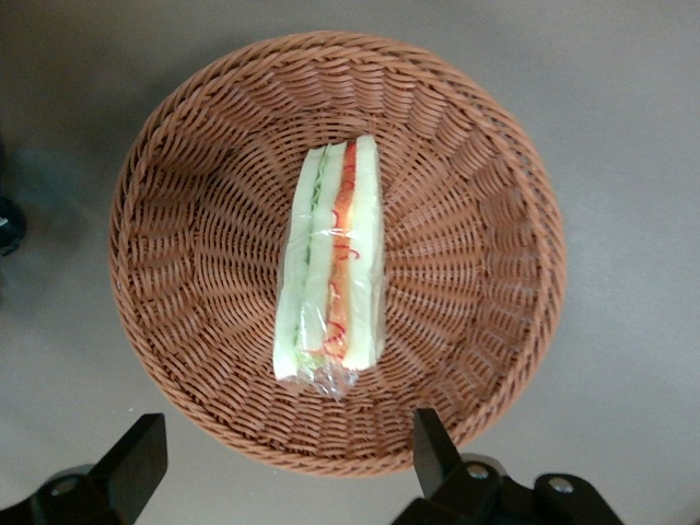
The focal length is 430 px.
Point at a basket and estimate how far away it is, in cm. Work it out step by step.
Pixel: (197, 185)
Endpoints: (111, 254), (564, 254)
Size in the image = 564 − 111 = 453 px
True size ≈ 29.0 cm
Depth = focal length × true size / size in the image = 430 × 29.0 / 453 = 27.5 cm
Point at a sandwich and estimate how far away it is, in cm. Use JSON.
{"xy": [329, 267], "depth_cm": 22.2}
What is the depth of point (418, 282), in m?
0.303
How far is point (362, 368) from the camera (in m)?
0.202
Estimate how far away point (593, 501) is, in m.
0.094
